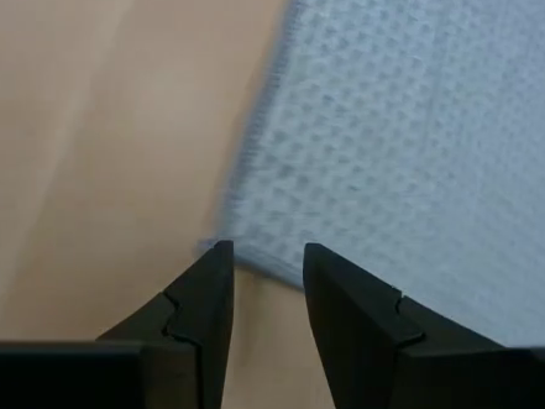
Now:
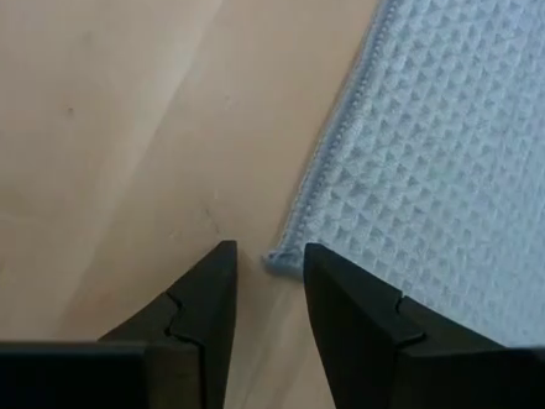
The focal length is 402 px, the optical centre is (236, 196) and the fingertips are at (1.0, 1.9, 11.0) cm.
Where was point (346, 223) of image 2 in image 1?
[278, 205]
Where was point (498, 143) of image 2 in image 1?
[425, 117]
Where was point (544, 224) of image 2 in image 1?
[485, 192]
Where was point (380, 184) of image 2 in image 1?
[308, 165]
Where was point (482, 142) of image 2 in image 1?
[409, 118]
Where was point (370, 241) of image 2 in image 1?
[306, 221]
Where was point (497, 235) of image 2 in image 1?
[438, 206]
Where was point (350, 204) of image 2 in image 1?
[280, 186]
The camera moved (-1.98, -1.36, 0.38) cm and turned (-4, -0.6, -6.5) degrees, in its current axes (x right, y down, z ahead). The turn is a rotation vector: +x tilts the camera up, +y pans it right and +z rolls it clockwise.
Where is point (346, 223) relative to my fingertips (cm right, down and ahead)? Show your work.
Same point in image 1: (278, 205)
Lens distortion: small
With the camera's turn undone = (278, 205) rotated by (4, 0.6, 6.5) degrees = (283, 182)
Parallax in x = 283 - 346 = -63 px
Pixels from centre = 283 - 236 = 47 px
Depth = (focal length × move right - pixels from centre × move ahead) / parallax = (402 × (-1.98) - 47 × 0.38) / (-63) = (-795.96 - 17.86) / (-63) = -813.82 / (-63) = 12.9 cm
Right of the camera = (x - centre x) × depth / focal length = (346 - 236) × 12.9 / 402 = 3.5 cm
Down from the camera = (y - centre y) × depth / focal length = (223 - 196) × 12.9 / 402 = 0.9 cm
Offset = (right, down, depth) - fingertips = (3.5, 0.9, 12.9) - (1.0, 1.9, 11.0) = (2.5, -1.0, 1.9) cm
Between the fingers? no
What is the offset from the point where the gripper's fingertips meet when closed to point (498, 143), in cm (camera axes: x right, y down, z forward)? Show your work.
Same point in image 1: (425, 117)
Lens distortion: small
With the camera's turn undone = (425, 117) rotated by (4, 0.6, 6.5) degrees = (442, 110)
Parallax in x = 442 - 498 = -56 px
Pixels from centre = 442 - 236 = 206 px
Depth = (focal length × move right - pixels from centre × move ahead) / parallax = (402 × (-1.98) - 206 × 0.38) / (-56) = (-795.96 - 78.28) / (-56) = -874.24 / (-56) = 15.6 cm
Right of the camera = (x - centre x) × depth / focal length = (498 - 236) × 15.6 / 402 = 10.2 cm
Down from the camera = (y - centre y) × depth / focal length = (143 - 196) × 15.6 / 402 = -2.1 cm
Offset = (right, down, depth) - fingertips = (10.2, -2.1, 15.6) - (1.0, 1.9, 11.0) = (9.2, -4.0, 4.6) cm
Between the fingers? no
